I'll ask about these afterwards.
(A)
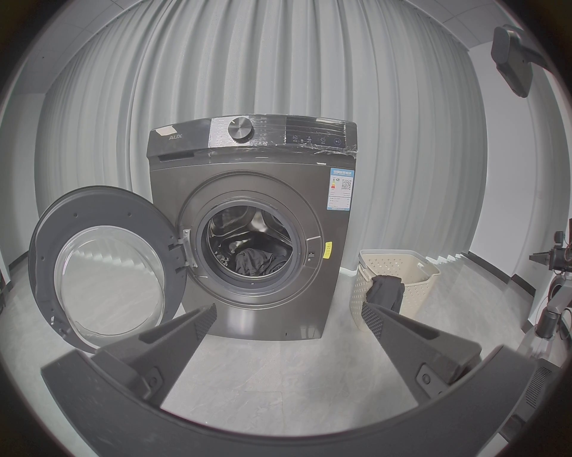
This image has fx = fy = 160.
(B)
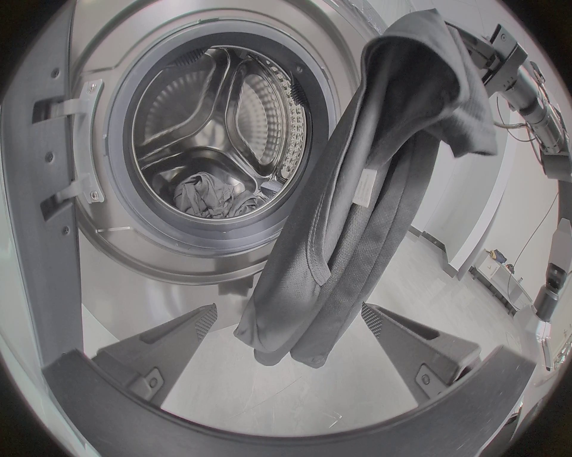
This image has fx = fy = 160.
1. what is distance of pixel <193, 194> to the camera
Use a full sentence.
From the lens, pixel <193, 194> is about 12 in away.
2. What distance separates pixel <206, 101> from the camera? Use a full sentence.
The z-distance from the camera to pixel <206, 101> is 12 in.
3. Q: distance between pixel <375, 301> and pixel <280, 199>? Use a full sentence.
The direct distance between pixel <375, 301> and pixel <280, 199> works out to 27 in.
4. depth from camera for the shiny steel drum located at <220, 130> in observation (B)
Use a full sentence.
The shiny steel drum located at <220, 130> in observation (B) appears at a camera distance of 14 in.
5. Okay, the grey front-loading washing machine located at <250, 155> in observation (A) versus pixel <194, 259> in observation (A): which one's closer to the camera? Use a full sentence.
Comparing how far the grey front-loading washing machine located at <250, 155> in observation (A) and pixel <194, 259> in observation (A) are from the camera, the nearer is the grey front-loading washing machine located at <250, 155> in observation (A).
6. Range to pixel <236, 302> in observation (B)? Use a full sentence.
The distance between the camera and pixel <236, 302> in observation (B) comes out to 13 in.
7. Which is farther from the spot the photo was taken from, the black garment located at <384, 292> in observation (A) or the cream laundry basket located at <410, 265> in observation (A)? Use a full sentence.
Comparing how far the black garment located at <384, 292> in observation (A) and the cream laundry basket located at <410, 265> in observation (A) are from the camera, the farther is the cream laundry basket.
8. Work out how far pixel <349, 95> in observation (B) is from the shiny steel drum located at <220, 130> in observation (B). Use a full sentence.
The vector from pixel <349, 95> in observation (B) to the shiny steel drum located at <220, 130> in observation (B) has a length of 13 in.
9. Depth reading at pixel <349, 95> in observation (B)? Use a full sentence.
The depth of pixel <349, 95> in observation (B) is 8 in.
